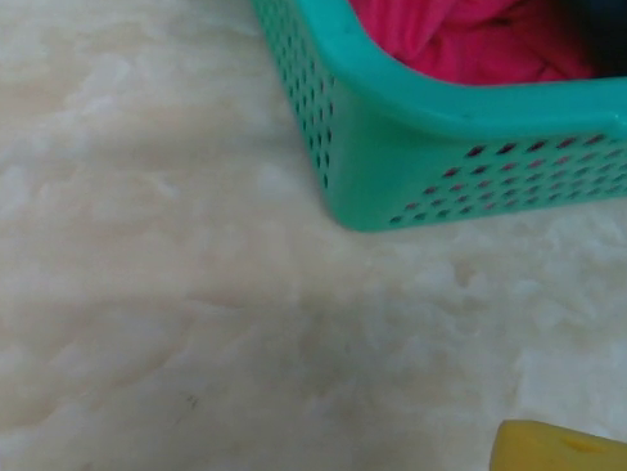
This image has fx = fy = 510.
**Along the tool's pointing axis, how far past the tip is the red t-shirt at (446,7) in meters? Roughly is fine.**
0.13 meters.

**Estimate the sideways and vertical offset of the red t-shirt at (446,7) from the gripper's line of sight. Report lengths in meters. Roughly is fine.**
0.07 meters to the right; 0.07 meters up.

